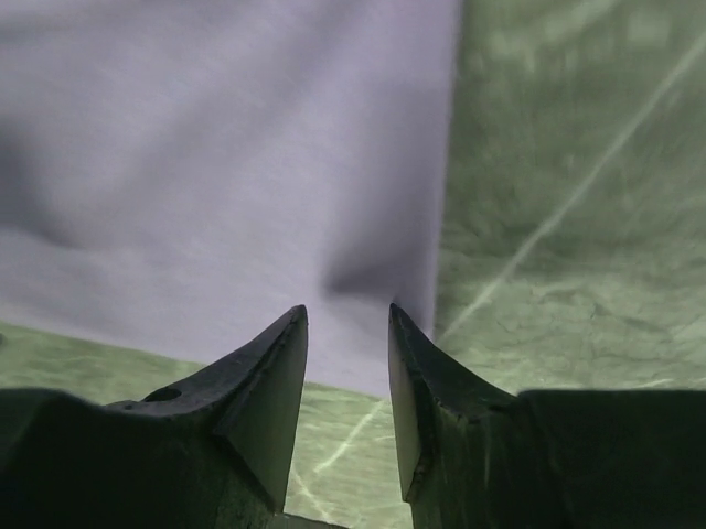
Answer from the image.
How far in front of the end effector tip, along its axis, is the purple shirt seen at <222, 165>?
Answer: 3.4 centimeters
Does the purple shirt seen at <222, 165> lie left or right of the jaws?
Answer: Left
